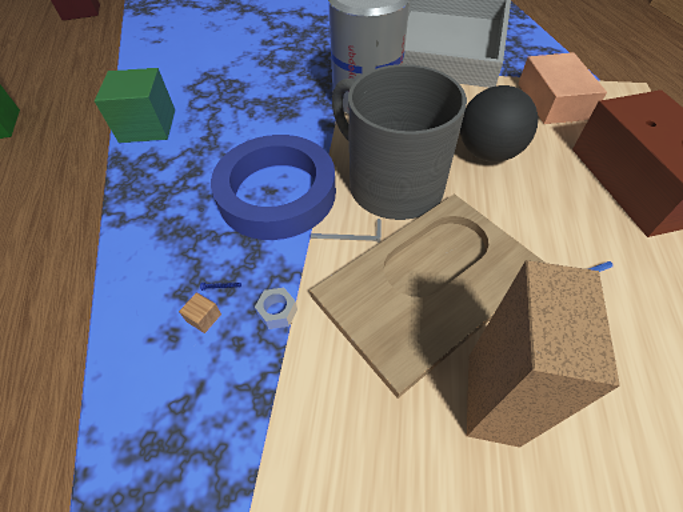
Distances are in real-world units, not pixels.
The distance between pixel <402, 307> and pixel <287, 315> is 0.082 metres.
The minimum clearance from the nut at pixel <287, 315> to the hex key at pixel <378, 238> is 0.057 metres.
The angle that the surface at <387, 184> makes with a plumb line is 0°.
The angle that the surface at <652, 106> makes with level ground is 0°.
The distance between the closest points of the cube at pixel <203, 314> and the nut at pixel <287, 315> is 0.028 metres.
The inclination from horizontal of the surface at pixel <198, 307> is 1°.
